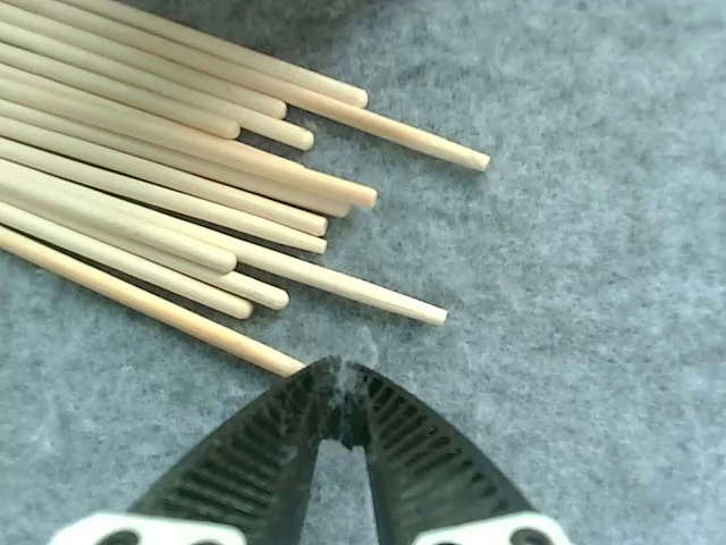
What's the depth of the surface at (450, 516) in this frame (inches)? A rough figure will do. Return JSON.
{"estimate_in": 3}
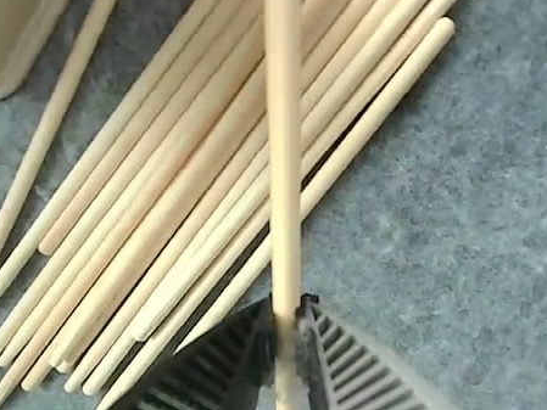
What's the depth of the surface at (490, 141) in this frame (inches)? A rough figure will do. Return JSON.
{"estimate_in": 6}
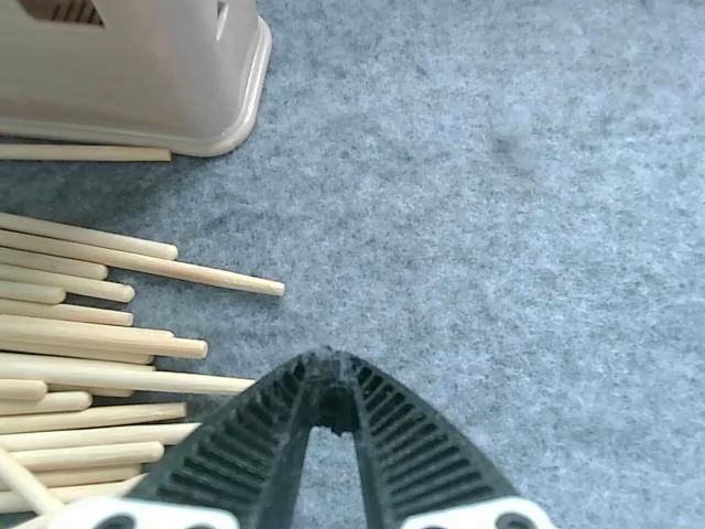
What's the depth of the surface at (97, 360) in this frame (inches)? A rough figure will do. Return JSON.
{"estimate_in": 6}
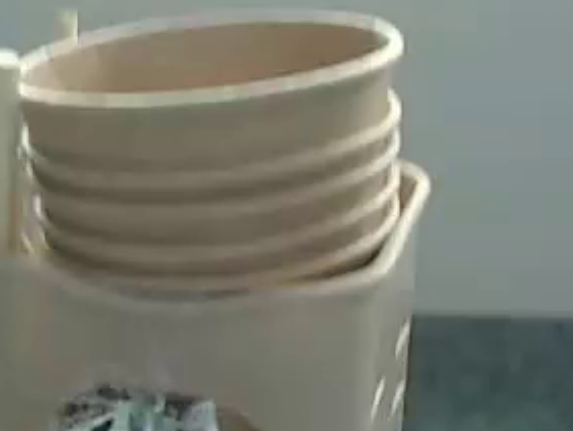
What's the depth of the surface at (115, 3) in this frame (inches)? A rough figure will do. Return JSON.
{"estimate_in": 17}
